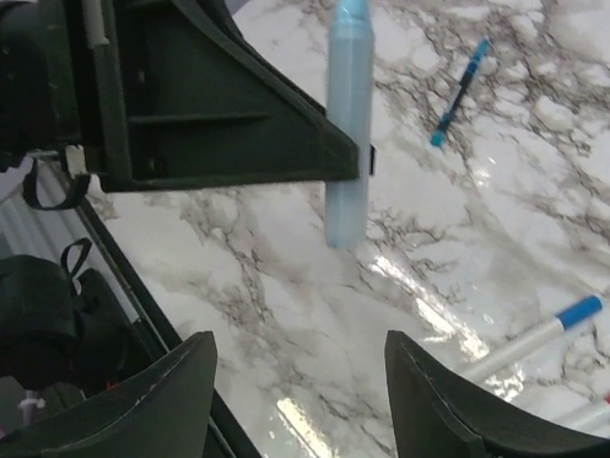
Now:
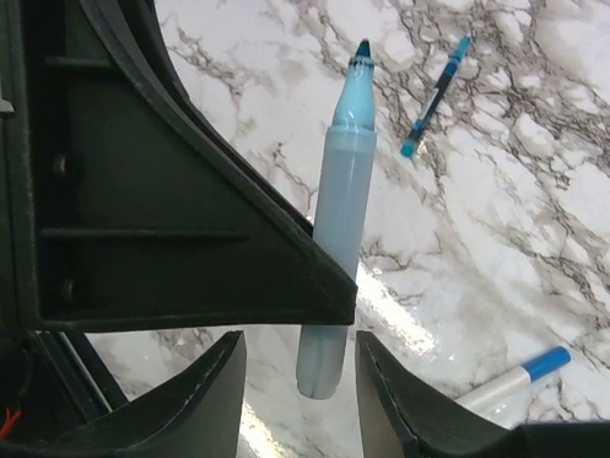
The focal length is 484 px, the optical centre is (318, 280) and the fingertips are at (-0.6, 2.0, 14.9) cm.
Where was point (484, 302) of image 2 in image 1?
[514, 263]
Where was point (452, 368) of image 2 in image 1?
[487, 325]
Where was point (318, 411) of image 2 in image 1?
[365, 370]
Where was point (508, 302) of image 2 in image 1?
[538, 261]
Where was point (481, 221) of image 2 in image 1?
[508, 193]
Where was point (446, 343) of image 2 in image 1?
[480, 302]
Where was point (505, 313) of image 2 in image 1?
[535, 271]
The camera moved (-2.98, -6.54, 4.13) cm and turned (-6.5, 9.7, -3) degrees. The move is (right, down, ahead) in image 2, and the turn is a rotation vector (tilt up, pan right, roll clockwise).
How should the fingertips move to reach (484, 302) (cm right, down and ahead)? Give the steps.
Match in image 1: (514, 263)
Lens distortion: small
Corrected for the turn = (514, 263) rotated by (6.5, -9.7, 3) degrees = (427, 218)
Shift in y = 218 - 302 = -84 px
Pixels from centre = 218 - 280 = -62 px
Depth = (focal length * move down - pixels from centre * move ahead) / shift = (484 * (-6.54) - (-62) * 4.13) / (-84) = (-3165.36 - (-256.06)) / (-84) = -2909.3 / (-84) = 34.6 cm
Right of the camera = (x - centre x) * depth / focal length = (484 - 318) * 34.6 / 484 = 11.9 cm
Down from the camera = (y - centre y) * depth / focal length = (302 - 280) * 34.6 / 484 = 1.6 cm
From the fingertips = (right, down, depth) - fingertips = (11.9, 1.6, 34.6) - (-0.6, 2.0, 14.9) = (12.5, -0.4, 19.7) cm
Between the fingers? no
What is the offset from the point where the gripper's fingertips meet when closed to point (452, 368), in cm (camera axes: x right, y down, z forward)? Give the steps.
Match in image 1: (487, 325)
Lens distortion: small
Corrected for the turn = (487, 325) rotated by (6.5, -9.7, 3) degrees = (398, 275)
Shift in y = 275 - 368 = -93 px
Pixels from centre = 275 - 280 = -5 px
Depth = (focal length * move down - pixels from centre * move ahead) / shift = (484 * (-6.54) - (-5) * 4.13) / (-93) = (-3165.36 - (-20.65)) / (-93) = -3144.71 / (-93) = 33.8 cm
Right of the camera = (x - centre x) * depth / focal length = (452 - 318) * 33.8 / 484 = 9.4 cm
Down from the camera = (y - centre y) * depth / focal length = (368 - 280) * 33.8 / 484 = 6.1 cm
From the fingertips = (right, down, depth) - fingertips = (9.4, 6.1, 33.8) - (-0.6, 2.0, 14.9) = (10.0, 4.1, 18.9) cm
Between the fingers? no
